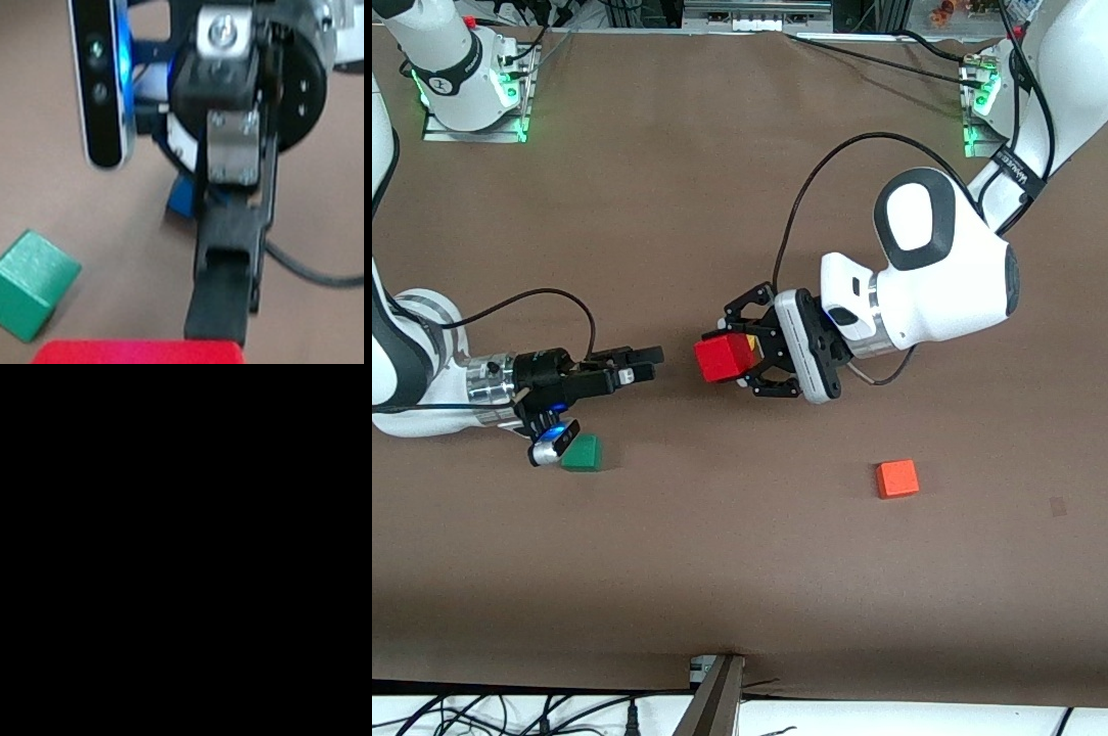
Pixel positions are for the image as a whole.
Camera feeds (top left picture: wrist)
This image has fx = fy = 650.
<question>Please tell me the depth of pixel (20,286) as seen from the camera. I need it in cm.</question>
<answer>It's about 45 centimetres away.</answer>
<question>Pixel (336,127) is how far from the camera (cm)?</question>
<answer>Approximately 101 centimetres.</answer>
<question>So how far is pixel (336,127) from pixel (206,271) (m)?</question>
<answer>Somewhere around 0.69 metres.</answer>
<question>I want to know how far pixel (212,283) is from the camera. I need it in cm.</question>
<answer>37 centimetres.</answer>
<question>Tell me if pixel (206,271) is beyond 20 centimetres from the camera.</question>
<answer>Yes</answer>
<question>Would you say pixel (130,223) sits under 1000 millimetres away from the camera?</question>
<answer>Yes</answer>
